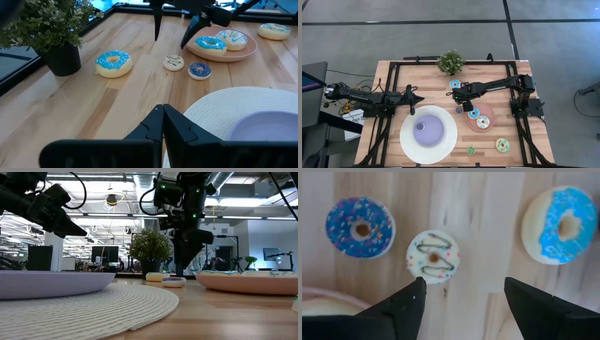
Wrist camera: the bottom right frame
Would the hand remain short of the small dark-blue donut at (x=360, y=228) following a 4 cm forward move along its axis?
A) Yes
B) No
B

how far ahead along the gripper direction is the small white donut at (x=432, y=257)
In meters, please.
0.030 m

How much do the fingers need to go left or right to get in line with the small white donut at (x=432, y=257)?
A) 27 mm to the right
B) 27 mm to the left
B

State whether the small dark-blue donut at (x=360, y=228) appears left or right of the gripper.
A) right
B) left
B

